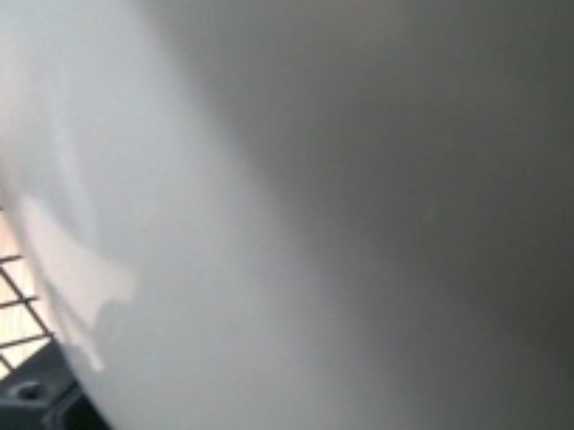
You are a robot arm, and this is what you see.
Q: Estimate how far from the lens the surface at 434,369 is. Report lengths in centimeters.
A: About 5.0 cm.
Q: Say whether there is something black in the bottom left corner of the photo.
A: Yes
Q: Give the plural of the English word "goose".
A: Geese
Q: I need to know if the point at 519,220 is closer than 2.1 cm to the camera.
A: No
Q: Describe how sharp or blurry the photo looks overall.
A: Blurry and soft
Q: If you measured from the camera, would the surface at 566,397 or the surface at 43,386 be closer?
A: The surface at 566,397 sits closer.
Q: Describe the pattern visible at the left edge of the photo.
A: Dark crossing lines on a pale background
